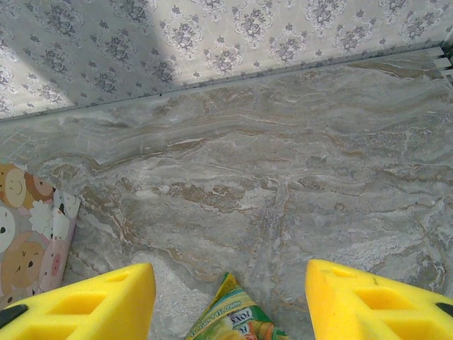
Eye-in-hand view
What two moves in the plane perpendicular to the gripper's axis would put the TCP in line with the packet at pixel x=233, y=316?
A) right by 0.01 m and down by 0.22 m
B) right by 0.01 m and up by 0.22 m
A
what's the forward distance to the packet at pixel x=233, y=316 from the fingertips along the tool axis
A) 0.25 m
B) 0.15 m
B
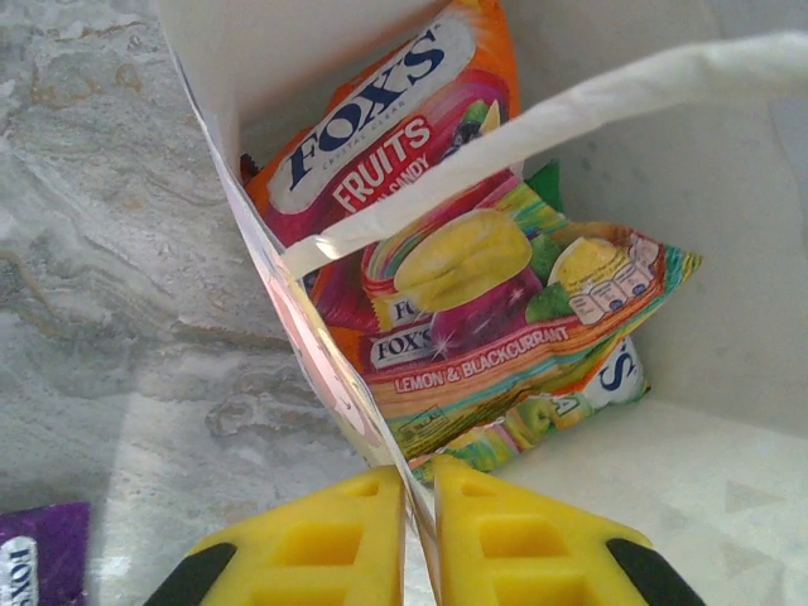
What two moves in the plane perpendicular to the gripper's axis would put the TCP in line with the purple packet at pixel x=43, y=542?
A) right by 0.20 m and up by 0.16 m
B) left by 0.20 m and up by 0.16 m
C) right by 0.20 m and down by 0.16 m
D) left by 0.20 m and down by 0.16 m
D
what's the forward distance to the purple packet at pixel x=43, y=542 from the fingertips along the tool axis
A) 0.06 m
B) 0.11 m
B
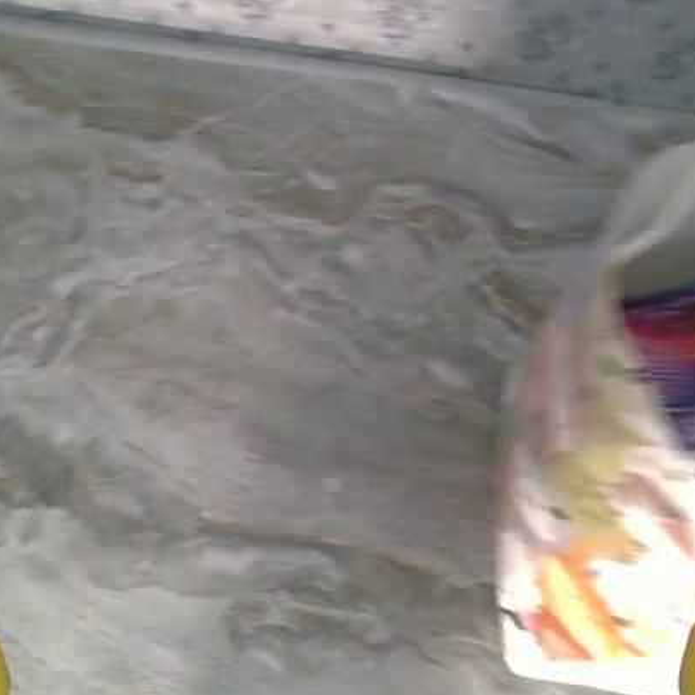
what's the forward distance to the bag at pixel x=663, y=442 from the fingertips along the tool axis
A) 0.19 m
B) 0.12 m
B
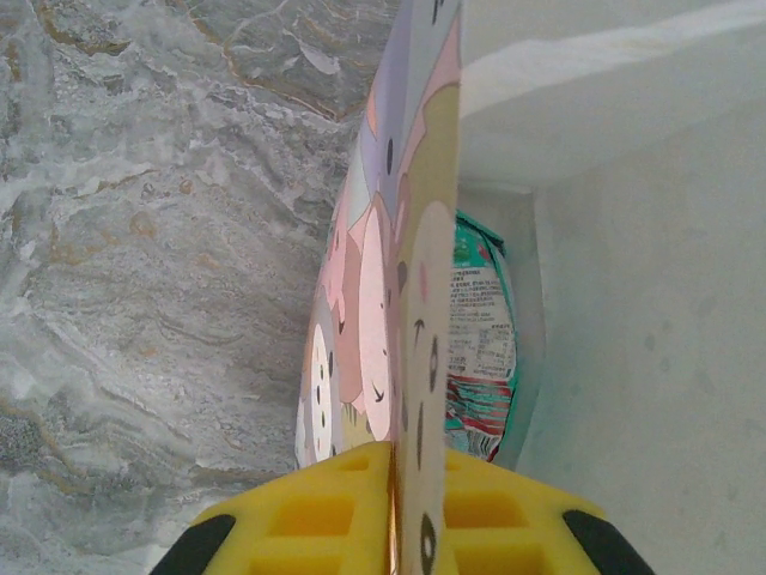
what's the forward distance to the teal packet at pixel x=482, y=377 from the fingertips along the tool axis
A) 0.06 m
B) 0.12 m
B
